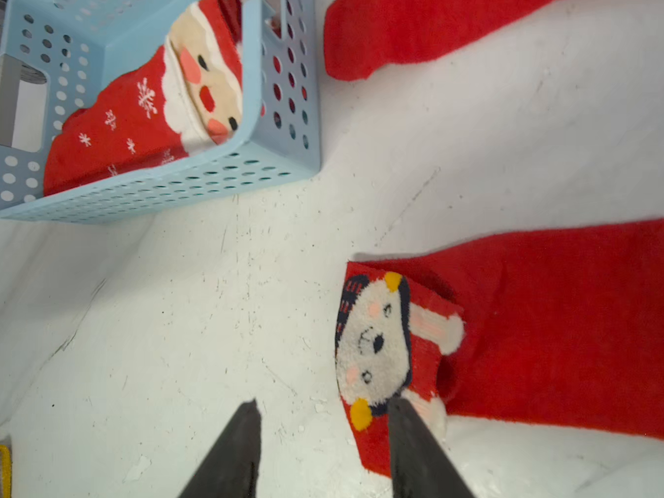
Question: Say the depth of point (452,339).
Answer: 150 millimeters from the camera.

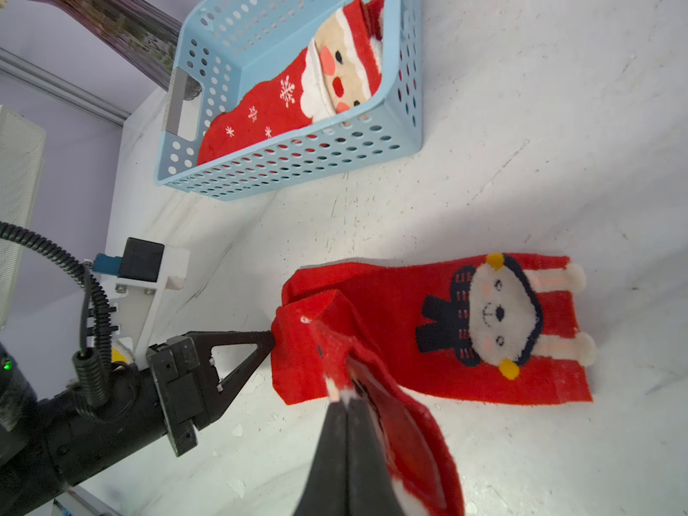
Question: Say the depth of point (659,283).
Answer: 150 millimeters from the camera.

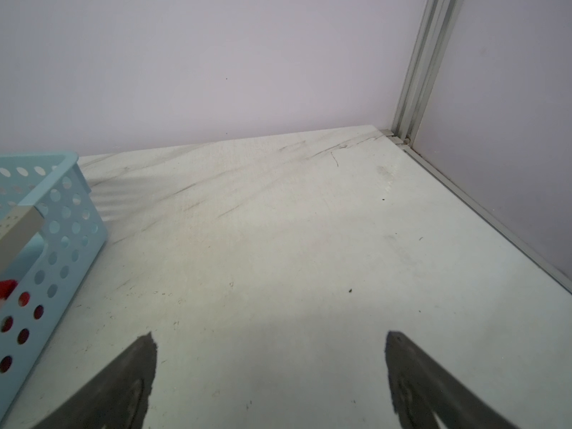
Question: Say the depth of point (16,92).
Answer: 298 millimeters from the camera.

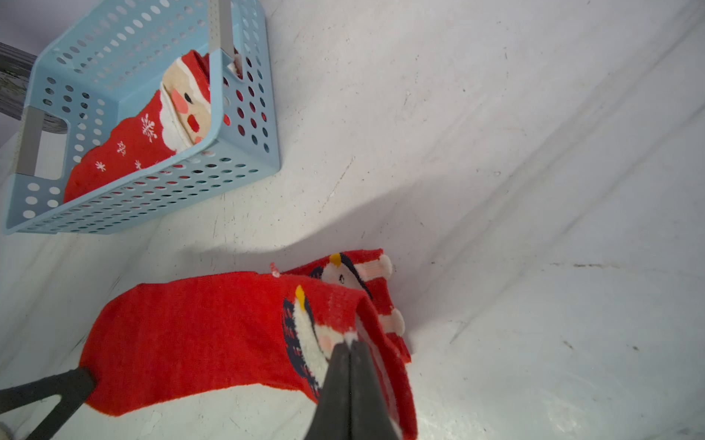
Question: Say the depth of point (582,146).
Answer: 161 millimeters from the camera.

